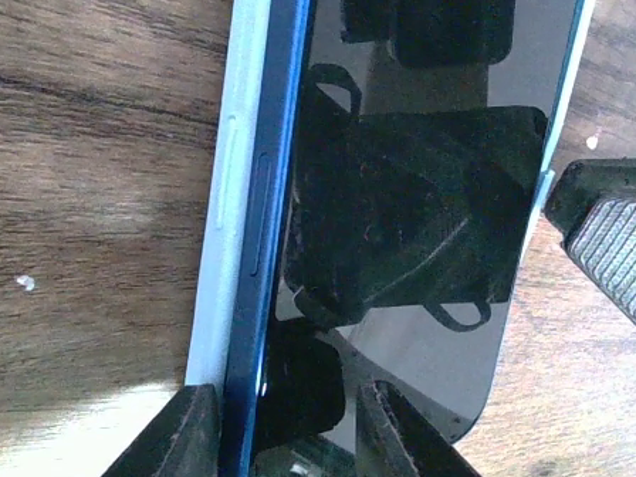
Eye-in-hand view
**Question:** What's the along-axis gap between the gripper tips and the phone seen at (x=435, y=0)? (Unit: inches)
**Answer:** 0.9 in

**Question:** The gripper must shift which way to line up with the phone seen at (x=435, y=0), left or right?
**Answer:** right

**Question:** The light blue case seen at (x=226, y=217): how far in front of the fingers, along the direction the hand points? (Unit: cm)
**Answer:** 0.7 cm

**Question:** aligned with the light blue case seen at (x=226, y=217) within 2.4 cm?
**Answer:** no

